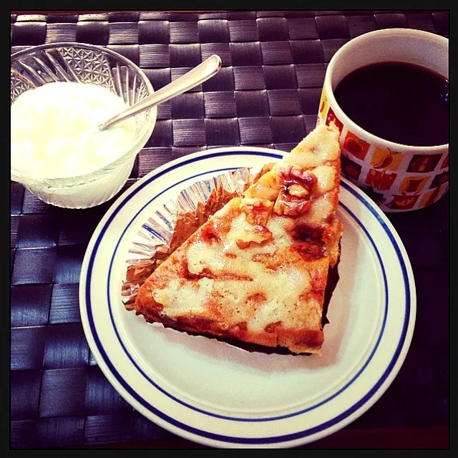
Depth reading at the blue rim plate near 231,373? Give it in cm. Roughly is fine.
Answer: 37 cm.
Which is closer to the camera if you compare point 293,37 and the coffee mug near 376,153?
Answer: The coffee mug near 376,153.
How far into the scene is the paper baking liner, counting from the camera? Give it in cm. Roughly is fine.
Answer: 42 cm.
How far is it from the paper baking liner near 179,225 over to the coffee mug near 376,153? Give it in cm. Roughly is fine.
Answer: 12 cm.
